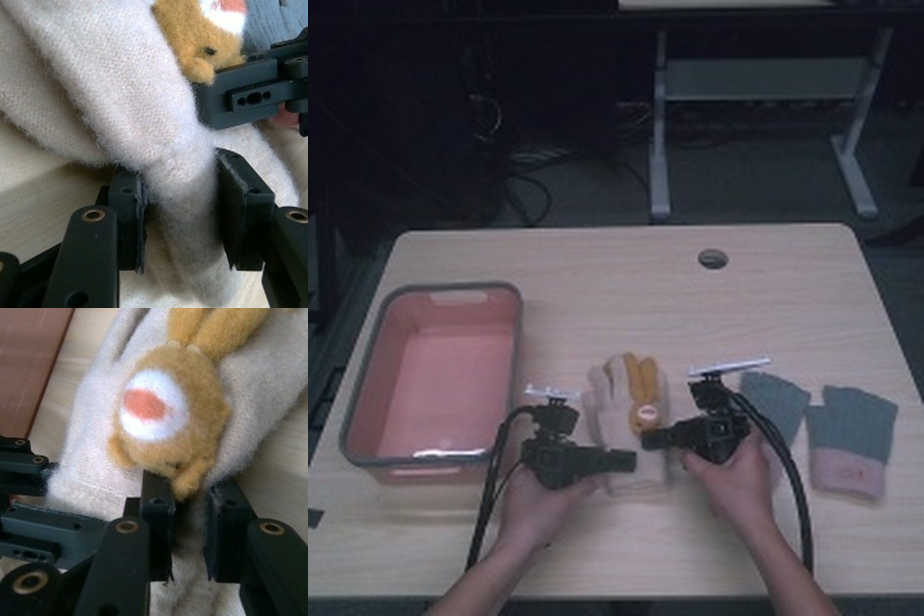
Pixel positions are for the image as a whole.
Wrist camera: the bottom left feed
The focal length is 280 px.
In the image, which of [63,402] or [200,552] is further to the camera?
[63,402]

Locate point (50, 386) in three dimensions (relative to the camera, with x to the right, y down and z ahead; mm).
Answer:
(-84, -61, 226)

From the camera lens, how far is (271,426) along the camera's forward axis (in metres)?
0.091

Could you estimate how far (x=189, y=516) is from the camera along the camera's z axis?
8.9 centimetres

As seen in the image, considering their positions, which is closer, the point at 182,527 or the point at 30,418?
the point at 182,527

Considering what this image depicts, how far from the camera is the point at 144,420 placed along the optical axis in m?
0.089

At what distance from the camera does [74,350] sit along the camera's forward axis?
0.213 metres

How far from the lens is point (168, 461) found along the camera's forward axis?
0.089 metres

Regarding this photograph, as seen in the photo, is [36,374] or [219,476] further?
[36,374]

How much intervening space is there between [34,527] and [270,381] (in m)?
0.097

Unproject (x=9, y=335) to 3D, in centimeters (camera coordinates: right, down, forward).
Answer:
(-10.1, -8.9, 19.4)

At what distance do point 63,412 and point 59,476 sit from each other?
0.090 meters

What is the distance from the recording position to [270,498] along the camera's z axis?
3.93 inches

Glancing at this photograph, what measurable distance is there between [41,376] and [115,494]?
0.526 feet

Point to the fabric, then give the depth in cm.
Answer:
[189,526], 8.8 cm

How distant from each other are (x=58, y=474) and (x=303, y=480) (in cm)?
10.2

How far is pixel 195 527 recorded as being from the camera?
0.088 metres

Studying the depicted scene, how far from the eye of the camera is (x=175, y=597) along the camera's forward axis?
0.290 feet
